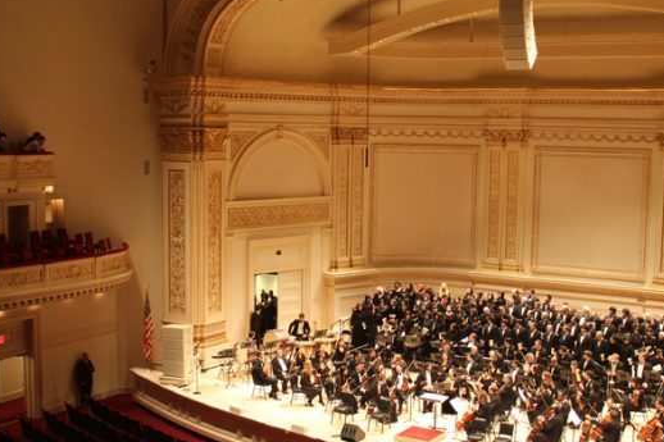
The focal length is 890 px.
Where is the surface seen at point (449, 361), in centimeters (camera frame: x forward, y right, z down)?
(1719, 228, 274)

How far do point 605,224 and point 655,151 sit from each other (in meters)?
2.12

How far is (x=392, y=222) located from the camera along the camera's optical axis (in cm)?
2405

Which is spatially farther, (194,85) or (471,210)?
(471,210)

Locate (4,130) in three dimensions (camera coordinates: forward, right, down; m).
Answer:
(17.39, -6.39, -1.78)

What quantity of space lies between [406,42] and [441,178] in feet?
12.2

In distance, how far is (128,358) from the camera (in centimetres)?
1927

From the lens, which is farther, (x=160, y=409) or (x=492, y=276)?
(x=492, y=276)

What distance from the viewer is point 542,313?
770 inches

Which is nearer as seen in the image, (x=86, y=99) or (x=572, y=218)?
(x=86, y=99)

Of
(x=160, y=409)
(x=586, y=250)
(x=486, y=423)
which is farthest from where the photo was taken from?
(x=586, y=250)

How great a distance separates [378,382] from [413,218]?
8927mm

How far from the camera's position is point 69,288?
17.1m

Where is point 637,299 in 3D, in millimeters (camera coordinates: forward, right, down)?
(21108, 7291, 1865)

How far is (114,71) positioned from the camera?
61.4 ft

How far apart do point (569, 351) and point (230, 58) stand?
9.69 metres

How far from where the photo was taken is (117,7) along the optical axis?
18.6m

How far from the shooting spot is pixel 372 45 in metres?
20.1

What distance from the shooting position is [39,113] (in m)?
17.8

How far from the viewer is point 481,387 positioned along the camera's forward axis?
48.6ft

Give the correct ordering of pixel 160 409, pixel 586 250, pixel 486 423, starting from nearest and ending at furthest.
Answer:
pixel 486 423 → pixel 160 409 → pixel 586 250

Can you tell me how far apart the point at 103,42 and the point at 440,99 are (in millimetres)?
8964

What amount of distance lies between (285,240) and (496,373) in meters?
7.53
